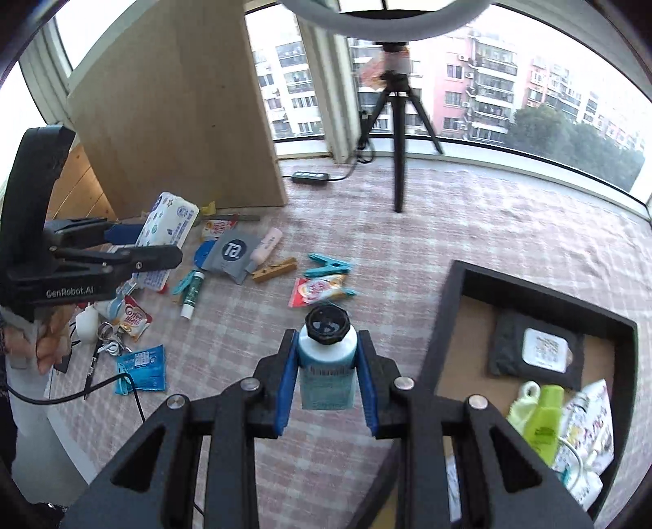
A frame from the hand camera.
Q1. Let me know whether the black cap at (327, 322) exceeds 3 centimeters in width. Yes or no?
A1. No

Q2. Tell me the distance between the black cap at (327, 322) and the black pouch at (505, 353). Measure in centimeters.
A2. 21.7 centimeters or so.

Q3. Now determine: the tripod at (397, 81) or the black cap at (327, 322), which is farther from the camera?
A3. The tripod is farther.

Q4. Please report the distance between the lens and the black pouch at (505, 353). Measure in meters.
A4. 0.201 meters, roughly.

